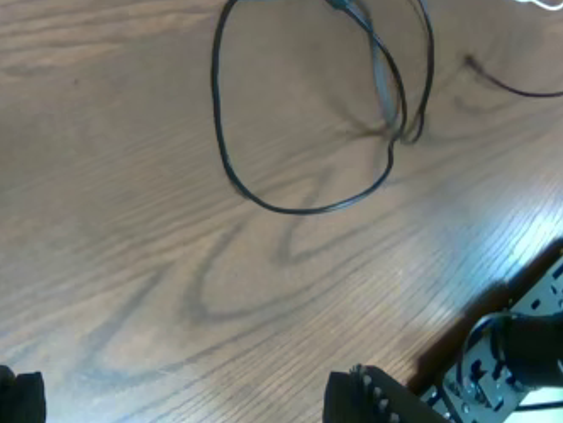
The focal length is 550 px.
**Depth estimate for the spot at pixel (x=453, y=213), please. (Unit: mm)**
615 mm

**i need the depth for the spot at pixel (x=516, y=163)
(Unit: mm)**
693 mm

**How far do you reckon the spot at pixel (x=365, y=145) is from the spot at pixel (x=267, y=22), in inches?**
6.2 in

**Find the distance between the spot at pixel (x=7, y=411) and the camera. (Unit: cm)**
8.7 cm

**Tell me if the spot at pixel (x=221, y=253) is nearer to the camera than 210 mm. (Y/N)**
N

